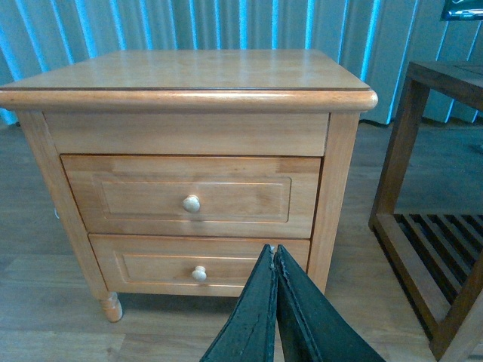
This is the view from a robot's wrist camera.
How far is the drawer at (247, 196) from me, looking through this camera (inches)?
18
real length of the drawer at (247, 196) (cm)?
37
